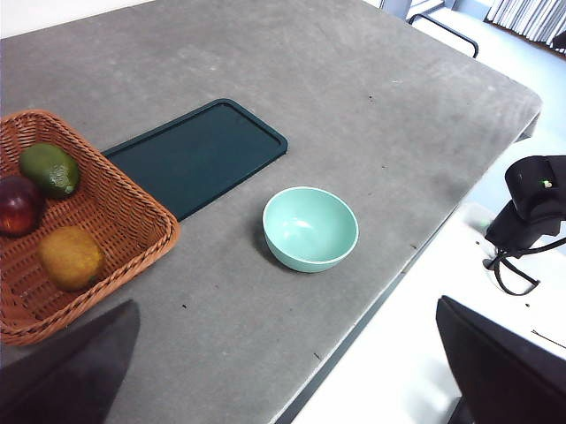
Does a leftward nudge carry the golden oval fruit toward the centre or away from the centre of the image?
away from the centre
If the camera image were mistakenly flipped horizontally, would the golden oval fruit appear to the left or right of the gripper?
right
